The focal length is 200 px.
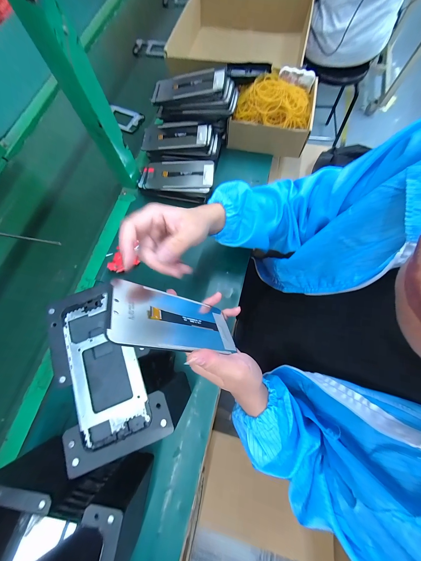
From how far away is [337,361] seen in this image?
0.780ft

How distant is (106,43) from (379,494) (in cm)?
145.5

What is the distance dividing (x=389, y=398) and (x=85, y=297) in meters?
0.333

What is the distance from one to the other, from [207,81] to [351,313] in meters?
0.545

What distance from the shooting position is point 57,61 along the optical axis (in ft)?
0.902

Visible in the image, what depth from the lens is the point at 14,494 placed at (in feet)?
0.762

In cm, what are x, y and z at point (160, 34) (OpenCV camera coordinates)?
(-21.8, -107.1, 87.5)

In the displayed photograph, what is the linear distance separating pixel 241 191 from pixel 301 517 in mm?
469

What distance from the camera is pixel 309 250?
30.8 centimetres

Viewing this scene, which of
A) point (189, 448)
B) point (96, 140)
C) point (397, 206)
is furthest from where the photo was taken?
point (96, 140)

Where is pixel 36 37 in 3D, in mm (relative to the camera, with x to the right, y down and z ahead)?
(-221, -308, 255)

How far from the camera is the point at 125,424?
215mm

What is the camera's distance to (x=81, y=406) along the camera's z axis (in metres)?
0.221

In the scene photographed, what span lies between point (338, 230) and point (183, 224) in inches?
7.89

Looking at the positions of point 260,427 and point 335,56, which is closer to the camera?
point 260,427

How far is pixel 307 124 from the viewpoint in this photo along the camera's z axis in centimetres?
48.8

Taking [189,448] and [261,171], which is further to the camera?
[261,171]

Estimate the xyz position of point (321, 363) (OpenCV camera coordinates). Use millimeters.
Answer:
(147, 110, 267)

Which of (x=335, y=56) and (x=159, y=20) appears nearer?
(x=159, y=20)

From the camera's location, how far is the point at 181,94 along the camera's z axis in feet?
1.465

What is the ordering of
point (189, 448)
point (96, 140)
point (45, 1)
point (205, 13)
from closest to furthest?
point (45, 1) < point (189, 448) < point (96, 140) < point (205, 13)

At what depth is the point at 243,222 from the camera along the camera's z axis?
0.327 m

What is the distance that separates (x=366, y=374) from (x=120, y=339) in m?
0.236
